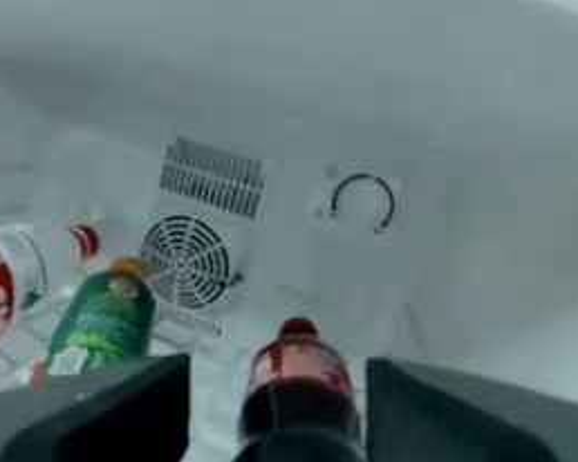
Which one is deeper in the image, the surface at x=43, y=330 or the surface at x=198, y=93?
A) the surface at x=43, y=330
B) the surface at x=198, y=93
B)
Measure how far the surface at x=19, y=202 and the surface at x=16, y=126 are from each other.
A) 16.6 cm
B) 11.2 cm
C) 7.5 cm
C)
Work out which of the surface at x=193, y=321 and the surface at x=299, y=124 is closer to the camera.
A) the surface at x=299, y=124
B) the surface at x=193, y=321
A)
